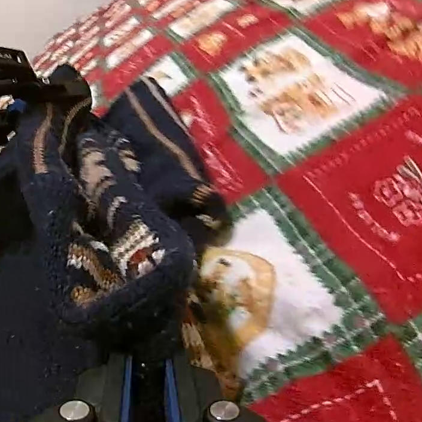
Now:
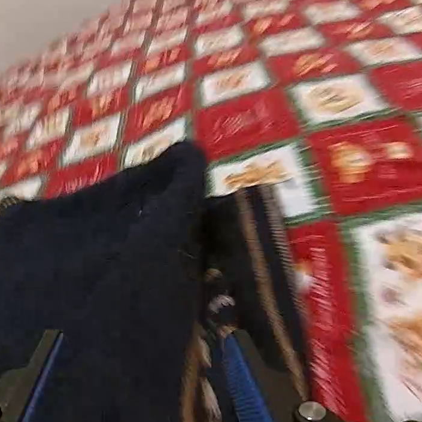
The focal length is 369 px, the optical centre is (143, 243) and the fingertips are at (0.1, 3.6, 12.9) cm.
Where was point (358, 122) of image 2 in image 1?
[217, 19]
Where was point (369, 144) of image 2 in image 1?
[226, 27]
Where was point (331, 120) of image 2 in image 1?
[198, 28]
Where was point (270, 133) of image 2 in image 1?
[154, 58]
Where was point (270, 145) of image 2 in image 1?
[154, 65]
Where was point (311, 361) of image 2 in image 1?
[203, 160]
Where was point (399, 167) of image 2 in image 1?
[252, 28]
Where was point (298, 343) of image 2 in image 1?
[190, 151]
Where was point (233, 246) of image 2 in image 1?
[126, 118]
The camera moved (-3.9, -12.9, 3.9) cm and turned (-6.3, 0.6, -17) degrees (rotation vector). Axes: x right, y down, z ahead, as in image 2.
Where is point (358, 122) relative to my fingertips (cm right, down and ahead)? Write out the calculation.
Same point in image 1: (217, 19)
Lens distortion: too large to triangulate
Depth by eye: about 26.0 cm
Right of the camera: about 18.1 cm
Down from the camera: about -10.2 cm
Offset = (right, down, depth) - fingertips = (18.1, -10.2, 26.0) - (0.1, 3.6, 12.9) = (18.0, -13.8, 13.1) cm
Would the fingertips close on that exact spot? no
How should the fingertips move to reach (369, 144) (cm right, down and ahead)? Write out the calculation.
Same point in image 1: (226, 27)
Lens distortion: too large to triangulate
Depth by eye: about 24.3 cm
Right of the camera: about 17.8 cm
Down from the camera: about -7.8 cm
Offset = (right, down, depth) - fingertips = (17.8, -7.8, 24.3) - (0.1, 3.6, 12.9) = (17.7, -11.4, 11.4) cm
Would the fingertips close on that exact spot? no
